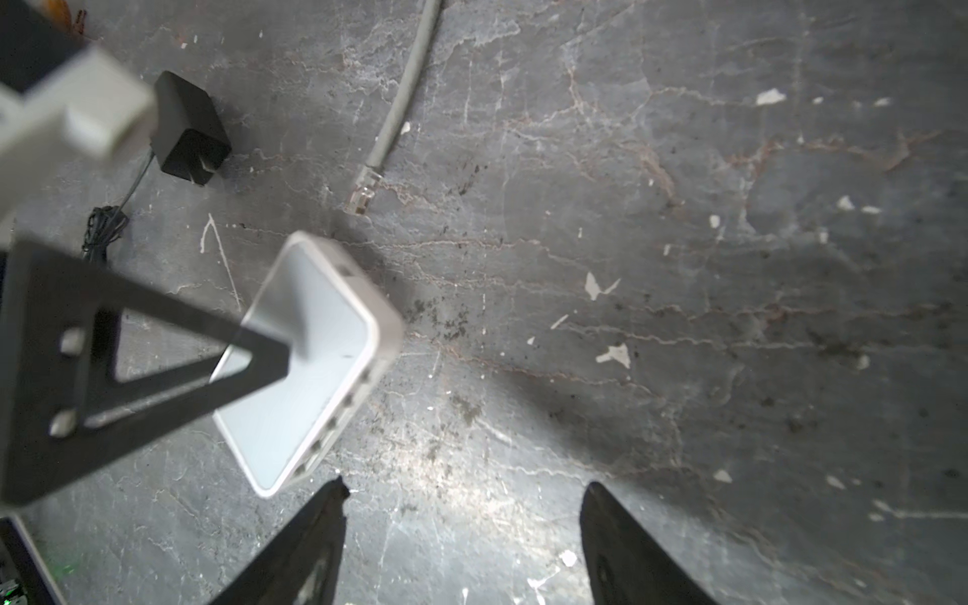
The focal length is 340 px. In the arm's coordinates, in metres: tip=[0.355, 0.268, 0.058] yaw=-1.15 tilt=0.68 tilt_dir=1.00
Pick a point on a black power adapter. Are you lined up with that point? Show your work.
Black power adapter: at (189, 143)
Spot straight below the gripper: (507, 447)
Gap right in the image ≈ -0.186 m
Gap up in the image ≈ 0.151 m
Image right, in the arm's axes = (cos(yaw), sin(yaw)) = (cos(-1.15), sin(-1.15)) = (0.408, -0.913)
Image up, in the arm's axes = (-sin(yaw), cos(yaw)) = (0.913, 0.408)
Move = gap right × image right + gap up × image up = -0.186 × (0.408, -0.913) + 0.151 × (0.913, 0.408) = (0.062, 0.231) m
New position = tip + move = (0.355, 0.268) + (0.062, 0.231) = (0.417, 0.499) m
Length of the move = √(0.062² + 0.231²) = 0.239 m
Lined up (within 0.02 m)? 0.239 ≥ 0.02, so no
